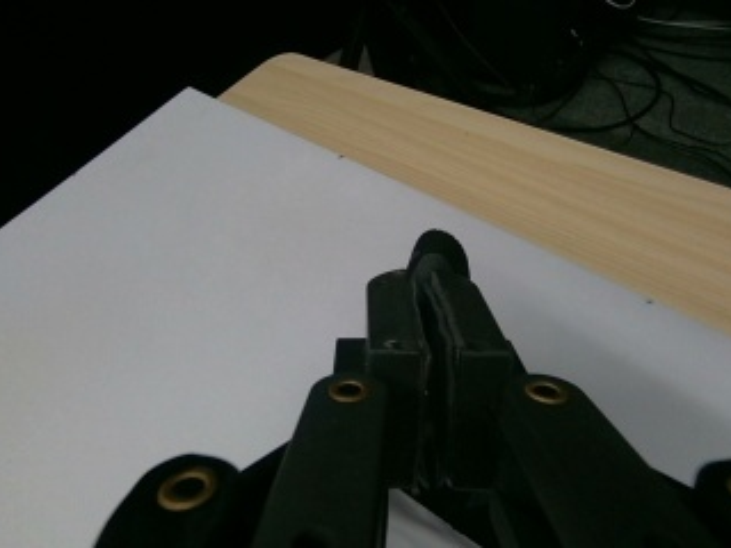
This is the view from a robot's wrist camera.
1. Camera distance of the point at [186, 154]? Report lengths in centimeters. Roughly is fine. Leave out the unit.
38
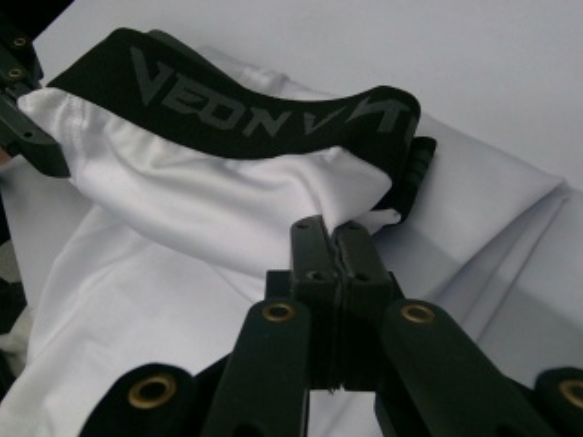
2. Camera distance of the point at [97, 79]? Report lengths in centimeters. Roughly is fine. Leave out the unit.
15
